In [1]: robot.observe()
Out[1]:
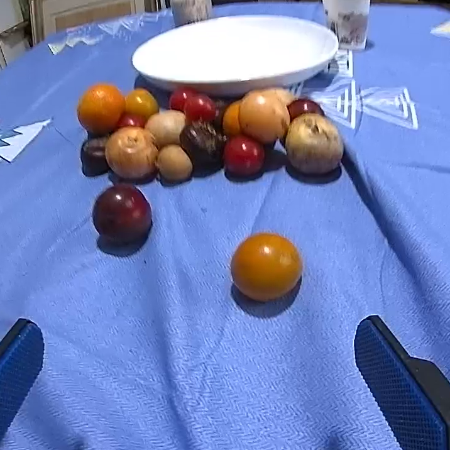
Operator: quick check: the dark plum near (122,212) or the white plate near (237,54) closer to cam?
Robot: Should be the dark plum.
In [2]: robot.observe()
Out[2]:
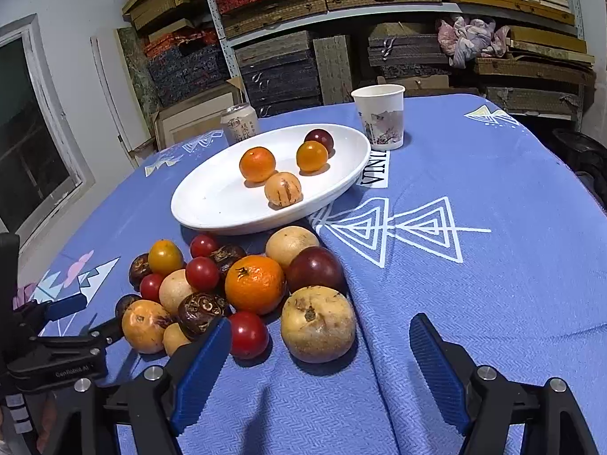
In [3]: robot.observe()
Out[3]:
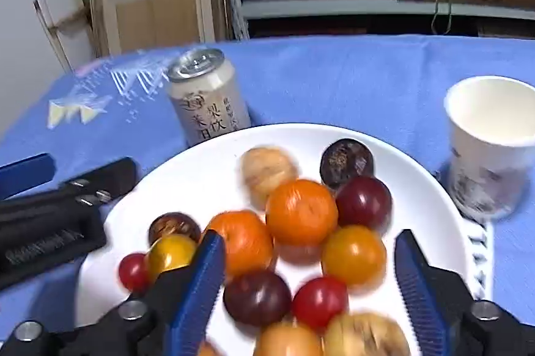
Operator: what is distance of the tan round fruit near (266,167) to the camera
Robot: It's about 10.7 inches away.
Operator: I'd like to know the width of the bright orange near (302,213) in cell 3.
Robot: 1.7 inches or so.
